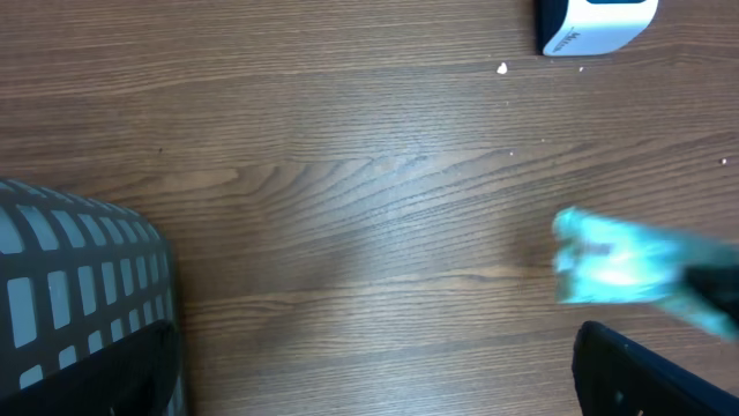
Operator: distance from pixel (76, 173) to pixel (462, 258) in mm?
Robot: 382
Operator: Which one is more distant from the lens: pixel (124, 224) or pixel (637, 210)?
Robot: pixel (637, 210)
Operator: Tell me how far into the scene pixel (517, 32) sits, measured from the camera. I need it in mm.
Robot: 394
